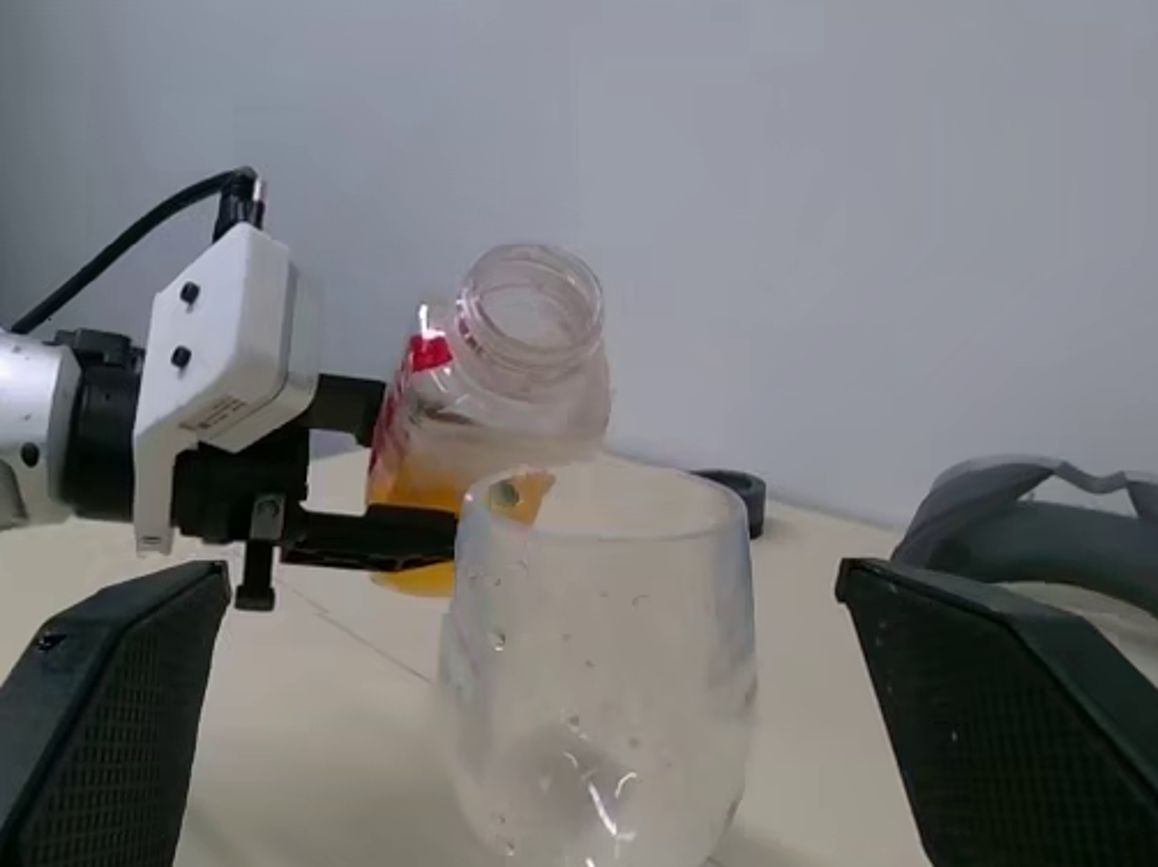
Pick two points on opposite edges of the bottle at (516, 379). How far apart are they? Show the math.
Actual size ≈ 5.6 cm
Endpoints: (401, 367), (609, 390)
Size in pixels = √((609 − 401)² + (390 − 367)²) = 209 px
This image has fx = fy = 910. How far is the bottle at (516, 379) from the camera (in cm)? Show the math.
Depth = focal length × actual size / size in pixels = 910 × 5.6 / 209 = 24.4 cm
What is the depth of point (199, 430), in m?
0.223
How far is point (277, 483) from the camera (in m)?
0.252
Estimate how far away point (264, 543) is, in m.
0.257
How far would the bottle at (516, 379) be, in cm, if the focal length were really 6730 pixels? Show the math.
Depth = focal length × actual size / size in pixels = 6730 × 5.6 / 209 = 180.3 cm
